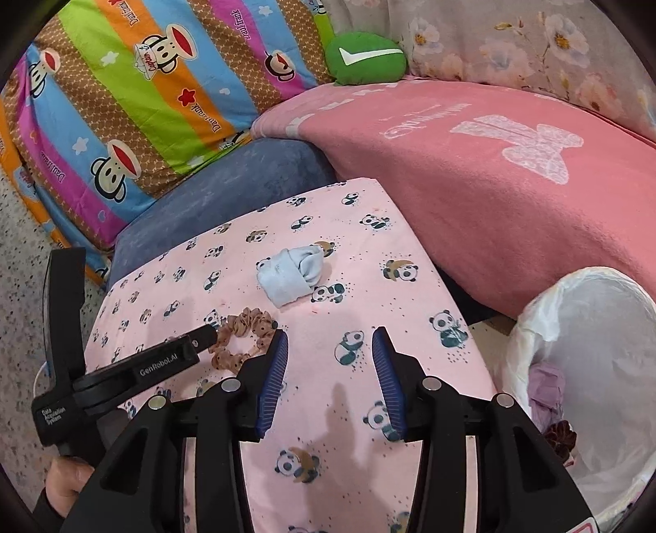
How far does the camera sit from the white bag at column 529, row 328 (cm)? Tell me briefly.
In camera coordinates, the white bag at column 529, row 328 has a depth of 14.6 centimeters.

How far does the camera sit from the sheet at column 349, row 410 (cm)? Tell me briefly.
In camera coordinates, the sheet at column 349, row 410 has a depth of 17.3 centimeters.

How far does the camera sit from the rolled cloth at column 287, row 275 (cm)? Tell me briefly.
In camera coordinates, the rolled cloth at column 287, row 275 has a depth of 23.9 centimeters.

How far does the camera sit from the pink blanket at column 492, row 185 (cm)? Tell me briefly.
In camera coordinates, the pink blanket at column 492, row 185 has a depth of 26.0 centimeters.

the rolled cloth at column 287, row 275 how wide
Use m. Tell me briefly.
In reality, the rolled cloth at column 287, row 275 is 0.067 meters wide.

